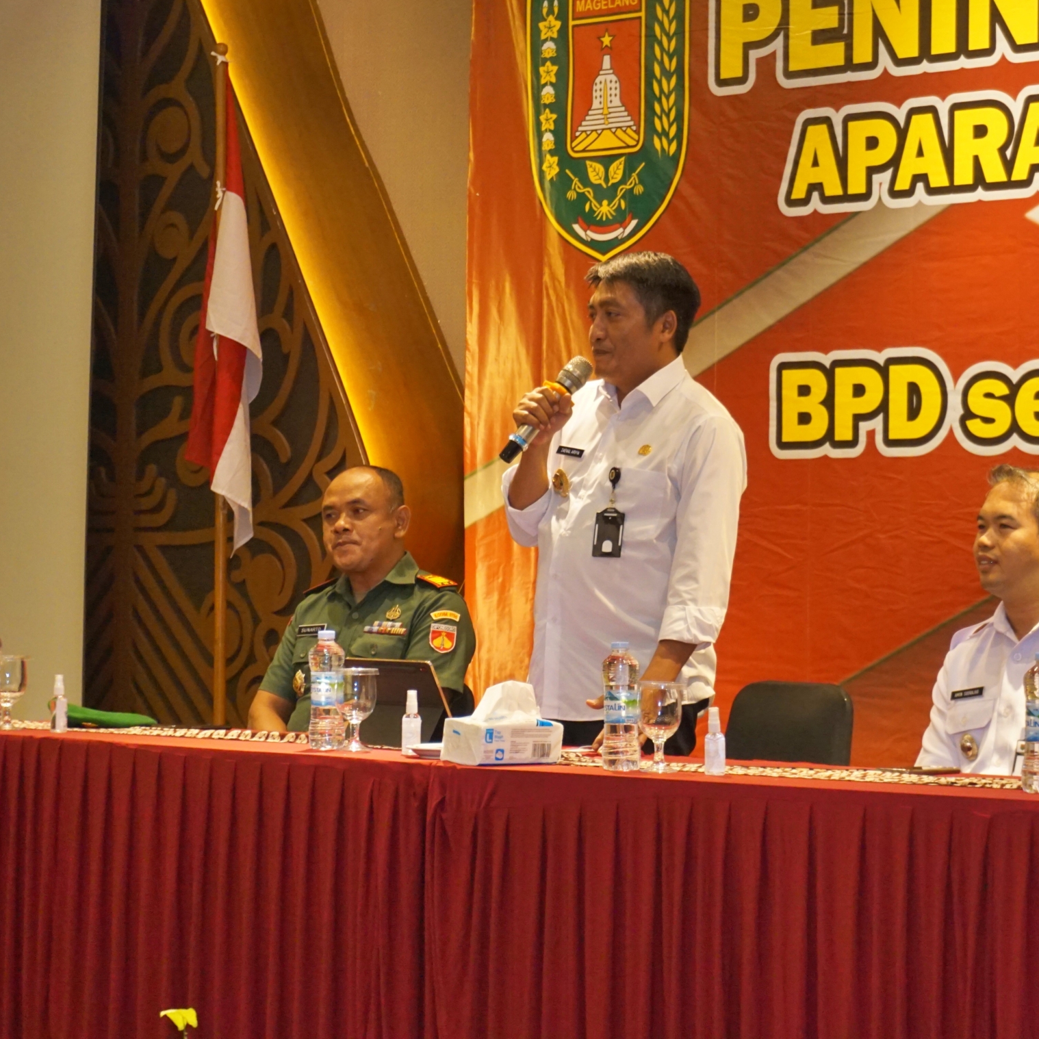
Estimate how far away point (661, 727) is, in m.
6.389
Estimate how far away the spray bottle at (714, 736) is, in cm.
634.0
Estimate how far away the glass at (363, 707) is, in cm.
702.0
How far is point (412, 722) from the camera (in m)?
7.006
